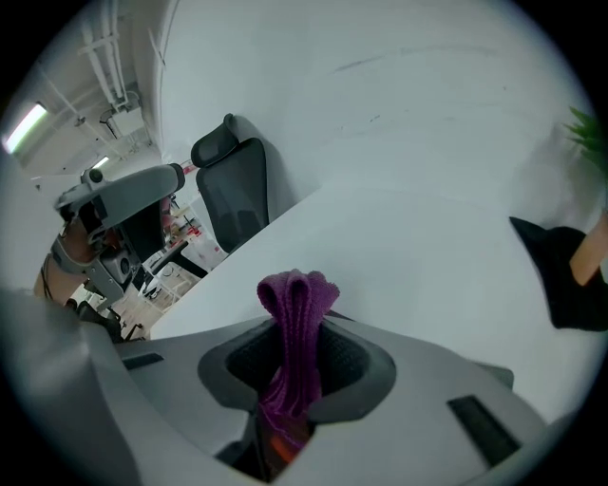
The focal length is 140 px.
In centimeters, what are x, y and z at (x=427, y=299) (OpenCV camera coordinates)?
(13.7, 6.1, 12.3)

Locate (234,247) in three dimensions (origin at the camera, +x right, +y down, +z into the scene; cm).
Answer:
(-38.0, 1.9, 75.3)

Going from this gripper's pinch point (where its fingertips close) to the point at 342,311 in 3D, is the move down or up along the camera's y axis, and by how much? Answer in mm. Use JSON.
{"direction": "down", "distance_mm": 22}

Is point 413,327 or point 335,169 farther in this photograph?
point 335,169

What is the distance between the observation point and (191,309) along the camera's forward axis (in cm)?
20.7

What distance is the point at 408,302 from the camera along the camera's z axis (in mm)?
129

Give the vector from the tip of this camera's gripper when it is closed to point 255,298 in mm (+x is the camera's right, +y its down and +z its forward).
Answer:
(-62, 26, 89)

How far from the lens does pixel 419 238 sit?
0.619ft

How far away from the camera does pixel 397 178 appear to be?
0.29m

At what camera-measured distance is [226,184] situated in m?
0.60

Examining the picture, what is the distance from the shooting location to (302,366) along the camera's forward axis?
0.08 meters

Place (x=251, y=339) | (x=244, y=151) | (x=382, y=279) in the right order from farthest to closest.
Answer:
(x=244, y=151) → (x=382, y=279) → (x=251, y=339)

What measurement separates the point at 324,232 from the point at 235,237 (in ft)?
1.98

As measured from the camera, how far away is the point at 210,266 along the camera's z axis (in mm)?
1536

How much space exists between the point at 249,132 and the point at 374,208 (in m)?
0.57

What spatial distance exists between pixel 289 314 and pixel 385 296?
4.60 inches

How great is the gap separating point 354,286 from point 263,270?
0.15 meters

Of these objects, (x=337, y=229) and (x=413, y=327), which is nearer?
(x=413, y=327)

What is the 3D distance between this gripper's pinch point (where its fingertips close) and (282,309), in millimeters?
18

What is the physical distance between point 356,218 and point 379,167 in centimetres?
16.1

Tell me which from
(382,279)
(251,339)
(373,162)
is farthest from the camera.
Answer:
(373,162)

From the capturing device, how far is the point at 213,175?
0.62 m

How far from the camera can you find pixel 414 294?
0.13 metres

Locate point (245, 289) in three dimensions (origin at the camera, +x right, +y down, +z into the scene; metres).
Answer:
(-0.091, 0.072, 0.215)

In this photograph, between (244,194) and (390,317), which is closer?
(390,317)

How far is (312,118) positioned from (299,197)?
0.30 metres

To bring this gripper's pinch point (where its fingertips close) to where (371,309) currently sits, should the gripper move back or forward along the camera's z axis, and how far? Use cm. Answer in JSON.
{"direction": "forward", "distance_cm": 3.2}
